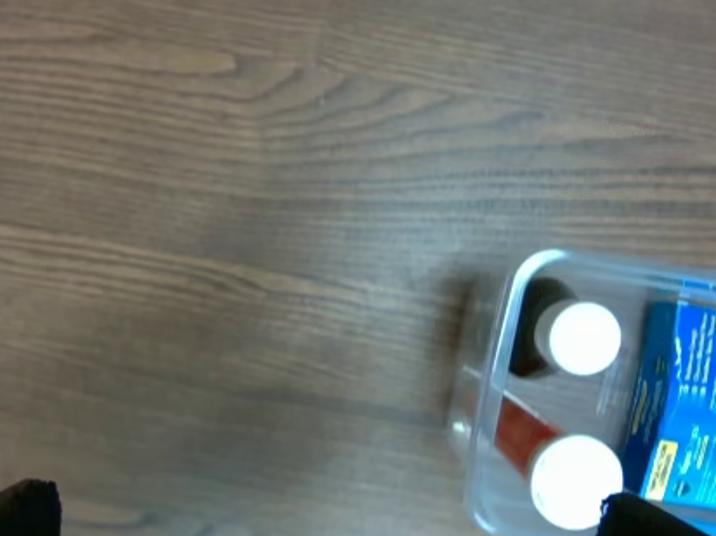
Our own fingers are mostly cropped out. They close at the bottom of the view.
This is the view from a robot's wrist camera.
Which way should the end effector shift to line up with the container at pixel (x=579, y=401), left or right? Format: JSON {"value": "right"}
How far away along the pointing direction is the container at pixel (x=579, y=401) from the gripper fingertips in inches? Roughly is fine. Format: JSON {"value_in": 8}
